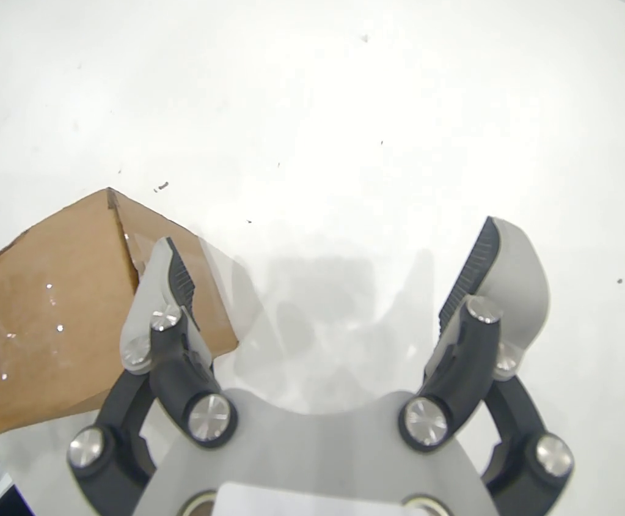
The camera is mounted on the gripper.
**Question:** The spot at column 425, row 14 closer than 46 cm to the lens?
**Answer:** Yep.

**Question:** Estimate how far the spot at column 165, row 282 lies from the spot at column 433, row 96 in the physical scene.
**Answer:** Looks like 22.7 cm.

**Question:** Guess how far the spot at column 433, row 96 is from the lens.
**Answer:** 21.1 cm from the camera.

